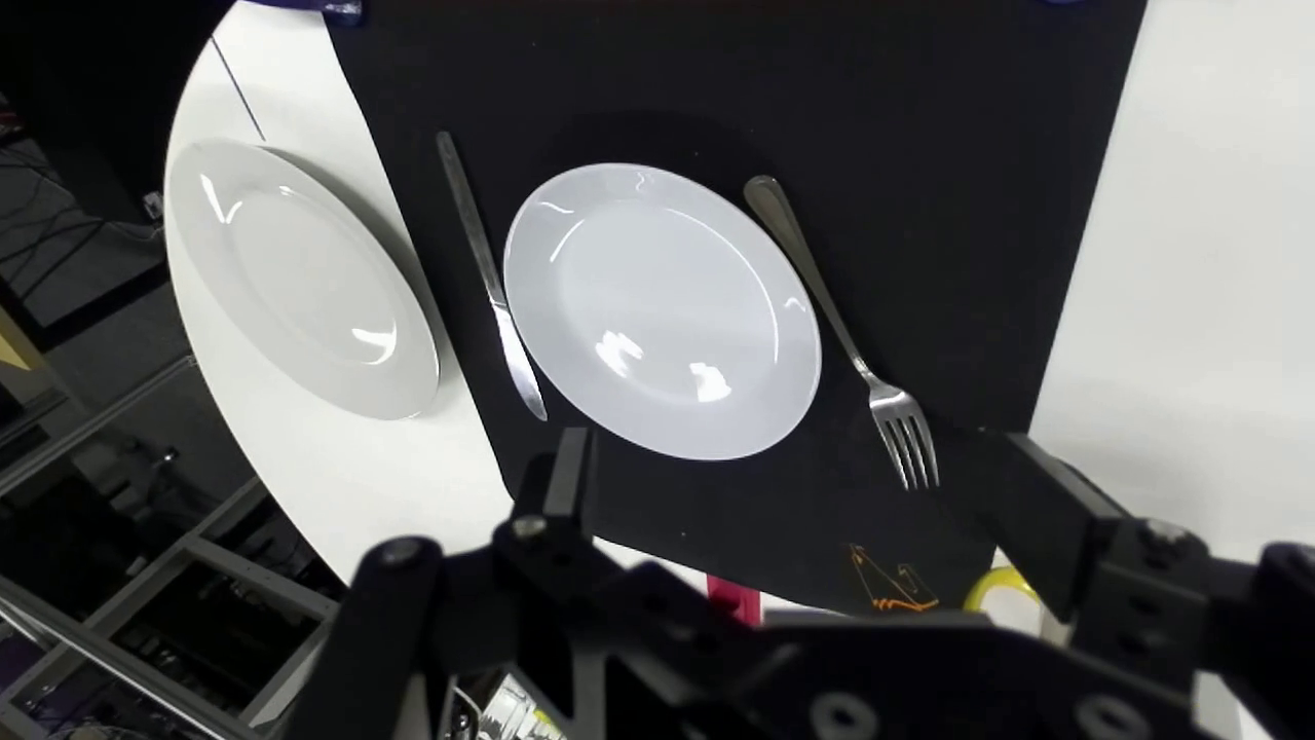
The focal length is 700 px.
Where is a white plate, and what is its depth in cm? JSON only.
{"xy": [654, 291], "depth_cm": 39.2}
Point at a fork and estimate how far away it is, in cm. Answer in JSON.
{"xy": [897, 412], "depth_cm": 36.6}
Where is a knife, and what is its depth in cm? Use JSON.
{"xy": [514, 350], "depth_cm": 48.5}
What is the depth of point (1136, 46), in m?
0.235
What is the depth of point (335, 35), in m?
0.385
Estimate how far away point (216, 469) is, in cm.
373.8
